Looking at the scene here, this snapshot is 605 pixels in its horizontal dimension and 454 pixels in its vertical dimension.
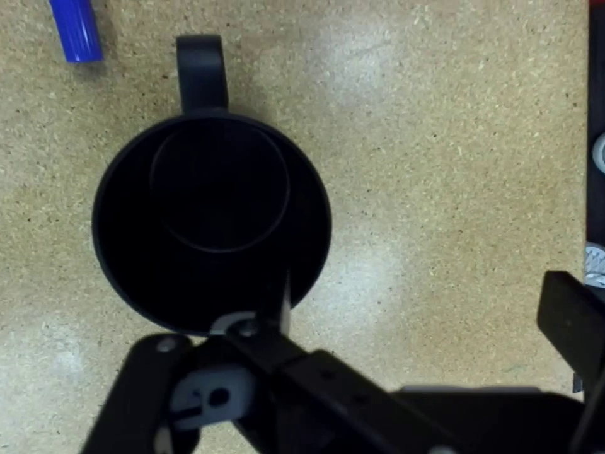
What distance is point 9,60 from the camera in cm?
23.0

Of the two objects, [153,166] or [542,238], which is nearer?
[153,166]

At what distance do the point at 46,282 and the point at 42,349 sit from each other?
0.138ft

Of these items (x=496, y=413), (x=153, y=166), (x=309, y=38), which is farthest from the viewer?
(x=309, y=38)

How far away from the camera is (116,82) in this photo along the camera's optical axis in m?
0.24

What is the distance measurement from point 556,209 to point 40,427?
35.2 cm

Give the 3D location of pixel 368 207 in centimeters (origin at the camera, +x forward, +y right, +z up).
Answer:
(27.6, 4.0, 1.2)

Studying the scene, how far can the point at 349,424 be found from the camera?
3.07 inches

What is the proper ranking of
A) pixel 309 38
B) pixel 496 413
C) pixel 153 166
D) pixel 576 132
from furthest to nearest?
pixel 576 132
pixel 309 38
pixel 153 166
pixel 496 413

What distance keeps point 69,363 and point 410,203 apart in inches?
8.82

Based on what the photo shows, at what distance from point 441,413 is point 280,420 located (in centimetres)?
3.3

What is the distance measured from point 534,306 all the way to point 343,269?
0.467ft

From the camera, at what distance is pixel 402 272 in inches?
11.48

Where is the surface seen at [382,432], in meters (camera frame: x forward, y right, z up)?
(0.074, 0.013, -0.033)

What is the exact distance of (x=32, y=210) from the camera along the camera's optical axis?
0.828ft

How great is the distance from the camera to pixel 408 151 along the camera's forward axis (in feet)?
0.88

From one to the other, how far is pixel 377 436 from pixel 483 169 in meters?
0.24

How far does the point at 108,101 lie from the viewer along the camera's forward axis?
0.790ft

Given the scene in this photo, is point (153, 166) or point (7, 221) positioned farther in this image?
point (7, 221)

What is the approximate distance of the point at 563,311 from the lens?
0.14 m

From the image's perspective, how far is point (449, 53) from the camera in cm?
25.5

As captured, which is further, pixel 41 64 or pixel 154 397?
pixel 41 64

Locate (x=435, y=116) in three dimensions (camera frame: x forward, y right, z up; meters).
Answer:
(0.264, 0.077, 0.064)
